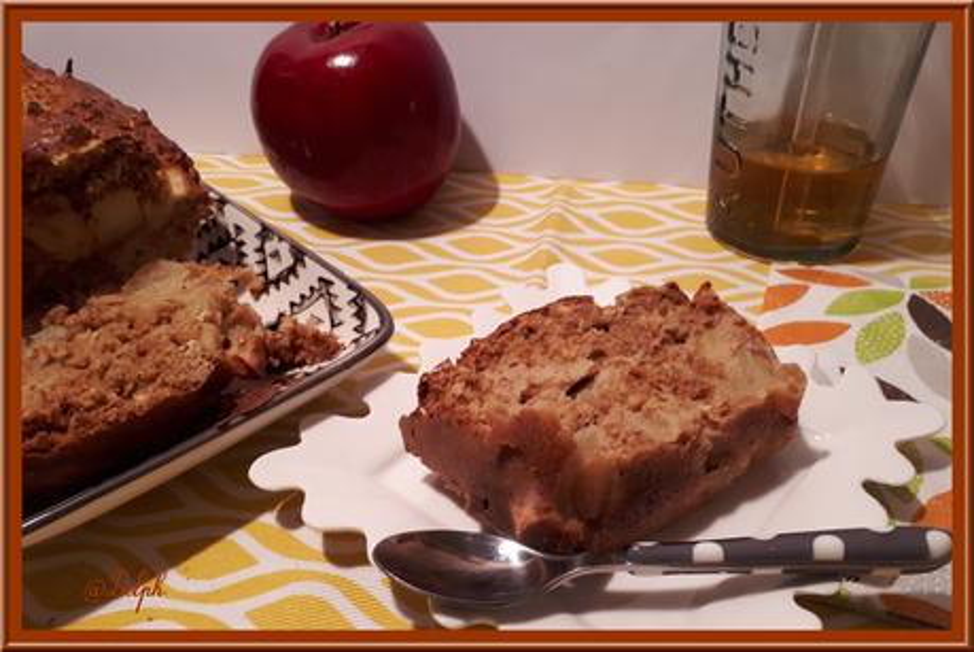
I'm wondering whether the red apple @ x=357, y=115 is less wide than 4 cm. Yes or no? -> No.
